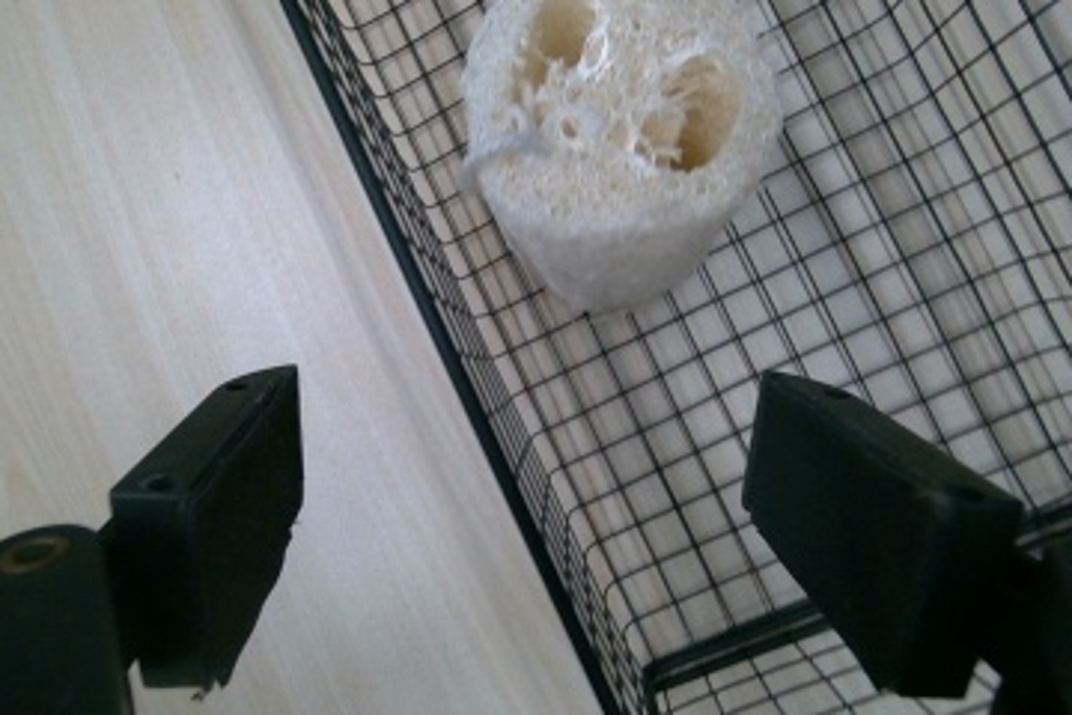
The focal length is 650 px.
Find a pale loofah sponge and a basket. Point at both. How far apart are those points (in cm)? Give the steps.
Pale loofah sponge: pixel (626, 111), depth ≈ 12.0 cm
Basket: pixel (894, 281), depth ≈ 18.8 cm
Difference in the image plane ≈ 9.9 cm
Depth difference = 18.8 − 12.0 = 6.8 cm
Straight-line distance = √(difference in the image plane² + depth difference²) = √(9.9² + 6.8²) = 12.0 cm
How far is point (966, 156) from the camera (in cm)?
18.0
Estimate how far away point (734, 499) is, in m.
0.195
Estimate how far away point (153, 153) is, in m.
0.224
